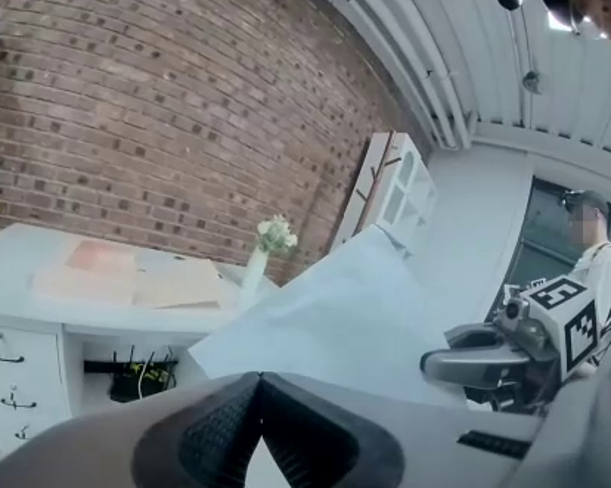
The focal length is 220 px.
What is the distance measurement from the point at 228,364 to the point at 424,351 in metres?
0.197

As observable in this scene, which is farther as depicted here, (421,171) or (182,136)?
(421,171)

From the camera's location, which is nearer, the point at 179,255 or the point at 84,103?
the point at 84,103

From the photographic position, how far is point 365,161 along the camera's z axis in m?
1.614

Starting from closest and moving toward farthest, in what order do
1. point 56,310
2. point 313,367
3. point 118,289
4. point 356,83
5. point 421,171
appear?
point 313,367 → point 56,310 → point 118,289 → point 356,83 → point 421,171

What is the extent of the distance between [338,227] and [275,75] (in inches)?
43.71

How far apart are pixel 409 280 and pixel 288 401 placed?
0.180m

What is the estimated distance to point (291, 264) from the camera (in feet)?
4.971

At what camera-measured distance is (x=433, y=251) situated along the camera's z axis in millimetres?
2223

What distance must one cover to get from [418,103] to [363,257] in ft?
8.160

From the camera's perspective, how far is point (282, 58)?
103.8 cm

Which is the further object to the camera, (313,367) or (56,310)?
(56,310)

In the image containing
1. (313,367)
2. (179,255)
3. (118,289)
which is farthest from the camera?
(179,255)

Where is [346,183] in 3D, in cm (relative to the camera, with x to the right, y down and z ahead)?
(30.3, -44.4, 164.8)

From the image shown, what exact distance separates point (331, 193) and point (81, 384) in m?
1.843

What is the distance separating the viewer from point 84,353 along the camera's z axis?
668 mm

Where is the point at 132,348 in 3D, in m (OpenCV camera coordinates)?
(-0.866, 0.533, 0.842)

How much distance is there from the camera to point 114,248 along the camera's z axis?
0.592 meters

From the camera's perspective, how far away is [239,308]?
2.273 ft

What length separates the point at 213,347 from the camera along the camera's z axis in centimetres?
19.6

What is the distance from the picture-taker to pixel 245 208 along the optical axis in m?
1.164

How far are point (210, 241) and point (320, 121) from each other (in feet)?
3.246

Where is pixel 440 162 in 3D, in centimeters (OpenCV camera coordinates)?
(154.5, -92.1, 238.3)
